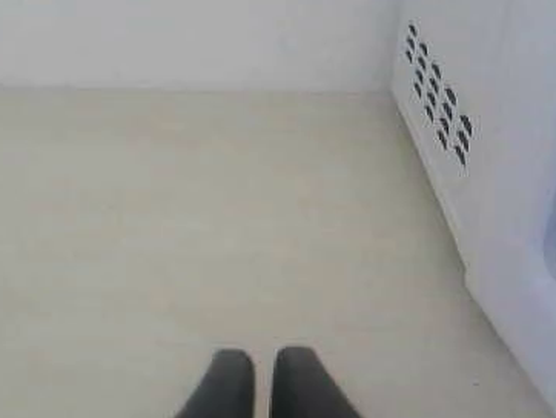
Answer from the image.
i need the depth for pixel (92,122)
Options: 30 centimeters | 62 centimeters

62 centimeters

i need the depth for pixel (49,228)
Options: 95 centimeters | 48 centimeters

48 centimeters

i need the depth for pixel (377,169)
Options: 56 centimeters | 26 centimeters

56 centimeters

i need the depth for pixel (321,185)
Options: 113 centimeters | 235 centimeters | 54 centimeters | 26 centimeters

54 centimeters

